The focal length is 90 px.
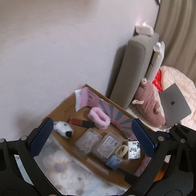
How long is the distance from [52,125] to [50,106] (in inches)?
5.82

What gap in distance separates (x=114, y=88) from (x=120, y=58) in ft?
0.544

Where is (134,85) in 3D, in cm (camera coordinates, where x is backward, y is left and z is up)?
(-43.9, -18.4, 6.0)

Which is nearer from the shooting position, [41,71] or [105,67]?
[41,71]

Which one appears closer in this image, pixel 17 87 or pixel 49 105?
pixel 17 87

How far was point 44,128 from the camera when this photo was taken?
0.259 feet

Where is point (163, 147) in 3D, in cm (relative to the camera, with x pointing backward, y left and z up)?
(-5.3, -5.4, -4.0)

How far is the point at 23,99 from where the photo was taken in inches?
5.63

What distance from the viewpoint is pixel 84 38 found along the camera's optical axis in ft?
0.633

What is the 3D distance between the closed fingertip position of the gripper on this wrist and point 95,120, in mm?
159

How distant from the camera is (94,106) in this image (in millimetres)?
323

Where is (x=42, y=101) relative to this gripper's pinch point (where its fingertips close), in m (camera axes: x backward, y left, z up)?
(-0.063, 0.123, 0.023)

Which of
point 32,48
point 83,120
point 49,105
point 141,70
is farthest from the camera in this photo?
point 141,70

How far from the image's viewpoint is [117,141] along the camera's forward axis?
0.268 meters

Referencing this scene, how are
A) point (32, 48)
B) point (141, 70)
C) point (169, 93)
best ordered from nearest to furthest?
point (32, 48), point (141, 70), point (169, 93)

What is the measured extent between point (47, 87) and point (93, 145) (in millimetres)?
213

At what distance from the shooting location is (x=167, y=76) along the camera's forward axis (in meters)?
0.865

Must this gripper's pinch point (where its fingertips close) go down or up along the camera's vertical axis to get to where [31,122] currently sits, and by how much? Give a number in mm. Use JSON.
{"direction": "down", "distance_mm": 32}

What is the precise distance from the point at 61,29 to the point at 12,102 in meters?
0.167

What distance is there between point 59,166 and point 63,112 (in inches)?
6.97

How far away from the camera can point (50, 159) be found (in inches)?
8.34

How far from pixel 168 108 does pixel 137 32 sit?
575 mm

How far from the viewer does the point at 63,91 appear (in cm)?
24.5

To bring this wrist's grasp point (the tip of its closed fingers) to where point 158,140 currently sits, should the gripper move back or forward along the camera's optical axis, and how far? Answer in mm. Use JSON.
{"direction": "back", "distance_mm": 67}

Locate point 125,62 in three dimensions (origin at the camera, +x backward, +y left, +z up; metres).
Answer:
(-0.371, -0.123, 0.150)

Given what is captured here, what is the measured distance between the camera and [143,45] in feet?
0.931

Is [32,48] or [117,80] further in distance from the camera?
[117,80]
